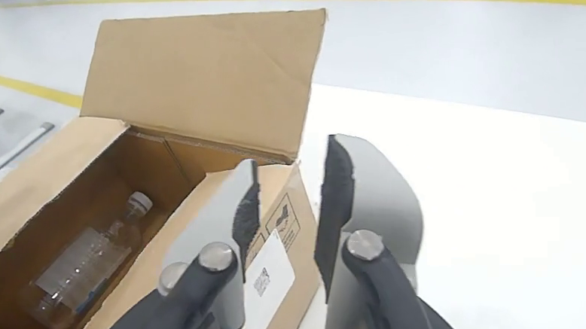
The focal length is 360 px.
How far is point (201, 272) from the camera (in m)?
0.083
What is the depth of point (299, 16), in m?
0.298
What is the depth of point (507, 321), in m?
0.309
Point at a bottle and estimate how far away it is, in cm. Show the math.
Location: (74, 281)
Endpoints: (73, 241), (111, 278)
Apparent size = √((111 − 73)² + (278 − 241)²) = 53 px
Actual size ≈ 6.1 cm
Depth = focal length × actual size ÷ apparent size = 360 × 6.1 ÷ 53 = 41.4 cm
